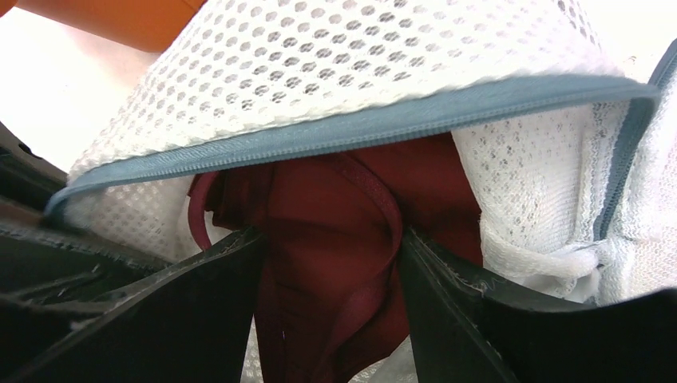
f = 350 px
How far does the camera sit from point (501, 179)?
Somewhere near 93 mm.
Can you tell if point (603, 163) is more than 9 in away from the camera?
no
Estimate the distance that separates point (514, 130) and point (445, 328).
About 54 mm apart.
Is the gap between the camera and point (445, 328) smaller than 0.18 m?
yes
